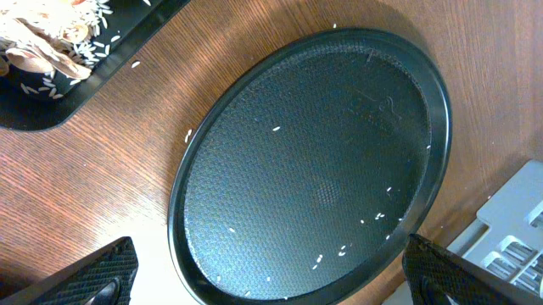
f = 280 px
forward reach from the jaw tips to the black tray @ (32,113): 3.6 in
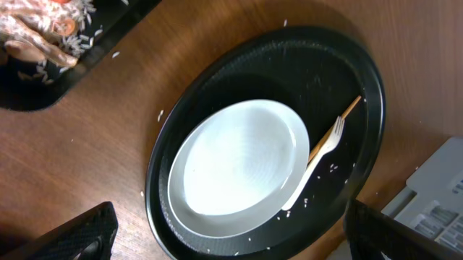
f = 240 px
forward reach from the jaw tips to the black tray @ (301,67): 8.3 in
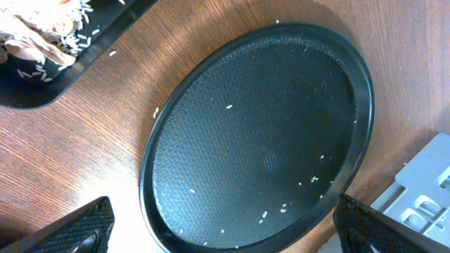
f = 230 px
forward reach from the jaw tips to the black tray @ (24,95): 3.4 in
